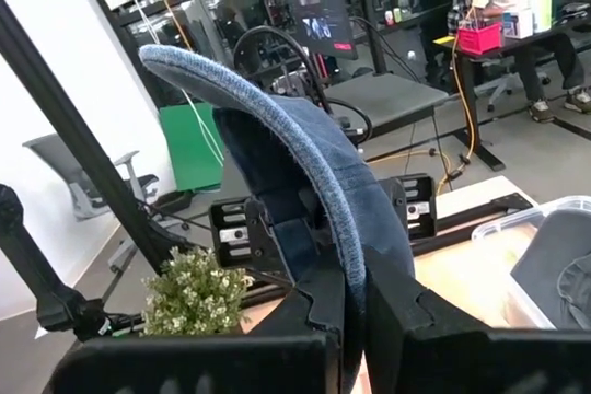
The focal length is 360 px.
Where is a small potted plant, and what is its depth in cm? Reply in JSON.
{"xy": [190, 290], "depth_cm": 57.0}
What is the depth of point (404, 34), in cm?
384.1
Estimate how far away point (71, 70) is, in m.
3.035
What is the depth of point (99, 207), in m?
2.925
